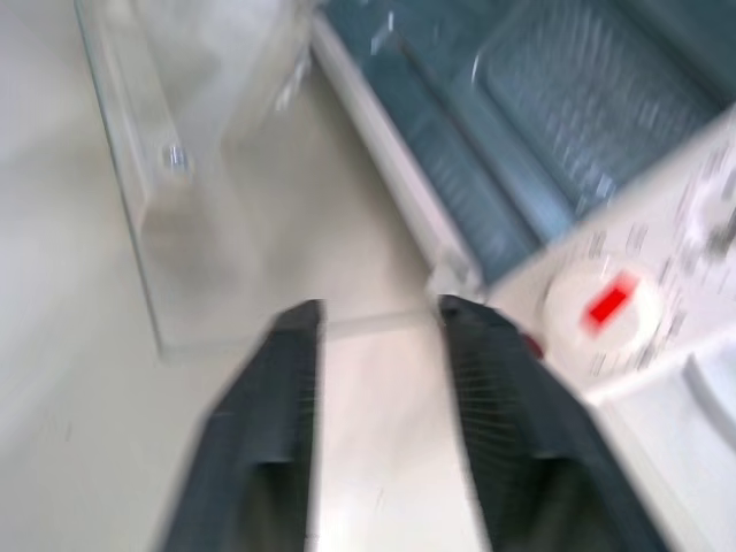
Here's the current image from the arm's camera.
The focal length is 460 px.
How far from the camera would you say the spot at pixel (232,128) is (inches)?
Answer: 10.5
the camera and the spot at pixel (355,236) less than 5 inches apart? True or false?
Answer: false
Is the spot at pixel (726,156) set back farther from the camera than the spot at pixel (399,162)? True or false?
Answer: false
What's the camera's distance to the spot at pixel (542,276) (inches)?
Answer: 8.2
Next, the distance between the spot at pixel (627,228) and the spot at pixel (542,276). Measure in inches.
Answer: 1.6
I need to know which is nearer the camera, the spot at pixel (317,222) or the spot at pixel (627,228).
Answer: spot at pixel (627,228)
